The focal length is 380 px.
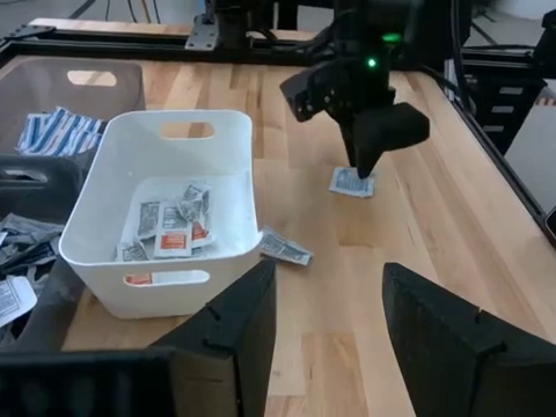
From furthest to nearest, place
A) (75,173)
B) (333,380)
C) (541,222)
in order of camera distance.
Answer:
(541,222)
(75,173)
(333,380)

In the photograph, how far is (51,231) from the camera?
1.166ft

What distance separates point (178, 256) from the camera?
1.125 ft

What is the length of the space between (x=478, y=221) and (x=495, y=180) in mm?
92

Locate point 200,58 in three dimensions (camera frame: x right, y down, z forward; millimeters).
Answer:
(-134, -264, 669)

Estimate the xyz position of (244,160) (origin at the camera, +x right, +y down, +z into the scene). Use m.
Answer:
(-0.035, -0.052, 0.411)

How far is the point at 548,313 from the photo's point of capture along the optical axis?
0.319m

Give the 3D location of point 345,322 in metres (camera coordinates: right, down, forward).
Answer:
(0.057, 0.096, 0.311)

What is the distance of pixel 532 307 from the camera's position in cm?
32.3

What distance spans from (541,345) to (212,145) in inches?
15.15

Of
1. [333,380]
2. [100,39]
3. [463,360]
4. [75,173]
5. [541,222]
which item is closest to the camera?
[463,360]

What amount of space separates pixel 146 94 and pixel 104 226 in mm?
316

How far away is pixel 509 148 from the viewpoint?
832mm

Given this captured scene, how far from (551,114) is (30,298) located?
3.059 m

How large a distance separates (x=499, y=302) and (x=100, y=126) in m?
0.474

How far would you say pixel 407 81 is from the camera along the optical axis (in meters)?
0.650

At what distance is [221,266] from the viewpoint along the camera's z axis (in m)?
0.262

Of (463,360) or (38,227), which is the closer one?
(463,360)

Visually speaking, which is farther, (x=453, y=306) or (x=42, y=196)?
(x=42, y=196)

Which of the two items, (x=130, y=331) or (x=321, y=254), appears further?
(x=321, y=254)

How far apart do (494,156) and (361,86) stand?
25.1cm

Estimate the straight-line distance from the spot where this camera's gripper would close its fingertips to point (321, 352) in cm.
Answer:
20.6

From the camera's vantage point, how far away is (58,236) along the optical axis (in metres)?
0.357

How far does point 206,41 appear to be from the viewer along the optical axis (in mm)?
678

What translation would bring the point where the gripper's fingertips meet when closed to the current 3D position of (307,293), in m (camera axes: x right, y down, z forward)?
(0.010, 0.055, 0.222)

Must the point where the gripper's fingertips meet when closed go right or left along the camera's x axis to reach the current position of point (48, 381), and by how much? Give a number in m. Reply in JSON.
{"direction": "left", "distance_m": 0.039}

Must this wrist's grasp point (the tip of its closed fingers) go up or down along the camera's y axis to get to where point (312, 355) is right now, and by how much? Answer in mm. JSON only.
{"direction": "down", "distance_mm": 94}
